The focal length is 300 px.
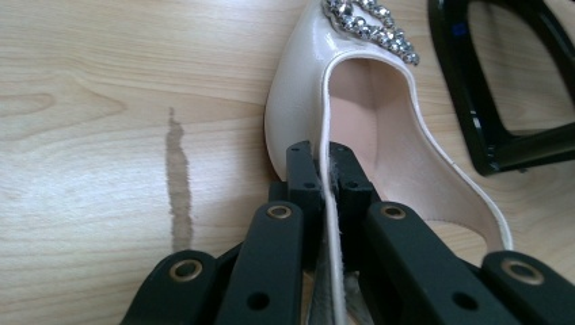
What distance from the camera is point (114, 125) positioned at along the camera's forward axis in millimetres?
123

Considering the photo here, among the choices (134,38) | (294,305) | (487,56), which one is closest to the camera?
(294,305)

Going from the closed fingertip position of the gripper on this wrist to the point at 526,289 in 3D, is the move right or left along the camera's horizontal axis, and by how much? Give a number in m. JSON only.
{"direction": "right", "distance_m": 0.033}

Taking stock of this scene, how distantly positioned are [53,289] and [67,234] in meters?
0.018

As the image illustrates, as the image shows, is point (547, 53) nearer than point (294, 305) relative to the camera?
No

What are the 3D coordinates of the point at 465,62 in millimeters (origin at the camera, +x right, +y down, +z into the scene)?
(147, -82, 241)

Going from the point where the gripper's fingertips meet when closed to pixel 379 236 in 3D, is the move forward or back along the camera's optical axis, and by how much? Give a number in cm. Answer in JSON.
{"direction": "back", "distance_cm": 4.5}

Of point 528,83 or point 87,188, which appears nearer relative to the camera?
point 87,188

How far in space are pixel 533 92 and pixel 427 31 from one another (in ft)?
0.510

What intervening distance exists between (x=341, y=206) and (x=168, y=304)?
5.0cm

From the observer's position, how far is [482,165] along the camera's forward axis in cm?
22.2

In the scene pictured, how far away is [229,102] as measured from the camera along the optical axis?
0.490 feet

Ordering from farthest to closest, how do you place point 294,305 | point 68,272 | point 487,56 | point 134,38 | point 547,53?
point 547,53
point 487,56
point 134,38
point 68,272
point 294,305

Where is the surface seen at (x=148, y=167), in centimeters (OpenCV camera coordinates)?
(-5.9, 0.2, 12.4)

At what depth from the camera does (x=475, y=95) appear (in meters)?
0.233

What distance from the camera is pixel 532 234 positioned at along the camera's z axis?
23.7 cm

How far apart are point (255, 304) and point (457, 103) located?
0.242 m

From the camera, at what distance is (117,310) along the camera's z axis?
4.19 inches

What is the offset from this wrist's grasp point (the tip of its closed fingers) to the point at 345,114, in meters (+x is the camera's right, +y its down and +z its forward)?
(0.025, -0.031, 0.067)

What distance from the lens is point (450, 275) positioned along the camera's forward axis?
0.053 meters

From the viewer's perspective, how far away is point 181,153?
132mm

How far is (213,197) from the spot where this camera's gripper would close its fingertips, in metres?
0.050

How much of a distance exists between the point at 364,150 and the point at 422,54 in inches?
4.73

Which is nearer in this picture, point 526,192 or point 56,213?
point 56,213

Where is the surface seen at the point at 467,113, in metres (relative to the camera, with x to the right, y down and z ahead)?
(0.140, -0.039, 0.229)

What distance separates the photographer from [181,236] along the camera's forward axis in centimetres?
12.3

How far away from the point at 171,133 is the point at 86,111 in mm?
34
